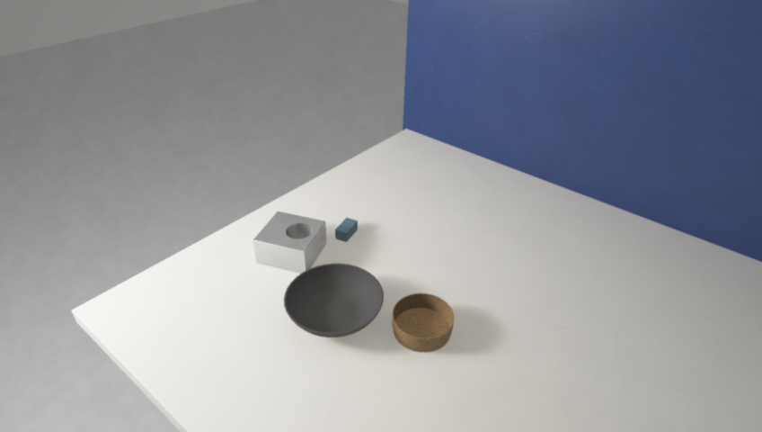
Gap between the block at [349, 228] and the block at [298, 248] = 0.8 inches
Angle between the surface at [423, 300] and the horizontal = 88 deg
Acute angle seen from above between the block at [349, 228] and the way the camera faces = 25 deg
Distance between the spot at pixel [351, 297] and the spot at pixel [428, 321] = 5.1 inches
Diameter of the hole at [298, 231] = 1.8 inches
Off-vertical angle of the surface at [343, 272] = 30 deg
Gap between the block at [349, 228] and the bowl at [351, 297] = 4.2 inches
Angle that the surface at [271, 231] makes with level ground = 0 deg
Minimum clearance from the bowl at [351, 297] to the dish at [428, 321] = 0.7 inches
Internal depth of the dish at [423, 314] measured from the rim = 1.2 inches
